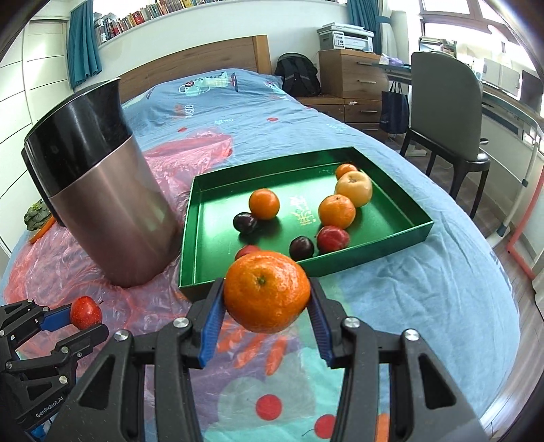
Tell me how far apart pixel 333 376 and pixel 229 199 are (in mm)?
275

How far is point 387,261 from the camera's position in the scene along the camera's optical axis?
0.667 ft

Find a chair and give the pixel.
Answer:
[452, 109]

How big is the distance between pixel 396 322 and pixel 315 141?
1.344 ft

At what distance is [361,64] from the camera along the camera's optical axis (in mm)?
1102

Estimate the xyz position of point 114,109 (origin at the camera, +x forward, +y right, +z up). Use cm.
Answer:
(14.1, -14.9, 11.7)

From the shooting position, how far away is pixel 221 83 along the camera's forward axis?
1031 mm

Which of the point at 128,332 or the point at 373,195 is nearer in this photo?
the point at 128,332

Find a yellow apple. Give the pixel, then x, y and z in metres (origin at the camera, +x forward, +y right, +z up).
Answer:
(354,188), at (0.241, 0.111, 0.050)

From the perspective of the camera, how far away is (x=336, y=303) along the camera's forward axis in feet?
0.30

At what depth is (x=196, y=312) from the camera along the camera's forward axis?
3.37 inches

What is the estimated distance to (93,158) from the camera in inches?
5.38

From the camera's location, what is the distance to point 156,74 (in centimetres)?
116.8

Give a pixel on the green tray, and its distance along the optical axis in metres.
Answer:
(204, 204), 0.322 metres

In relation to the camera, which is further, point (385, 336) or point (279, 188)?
point (279, 188)

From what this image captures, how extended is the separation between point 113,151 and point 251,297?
7.40 inches

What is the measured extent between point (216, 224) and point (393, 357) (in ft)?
0.85

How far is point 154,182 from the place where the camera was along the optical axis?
0.23 metres

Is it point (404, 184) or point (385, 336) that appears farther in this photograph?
point (404, 184)

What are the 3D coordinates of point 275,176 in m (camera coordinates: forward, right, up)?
(0.353, 0.017, 0.089)
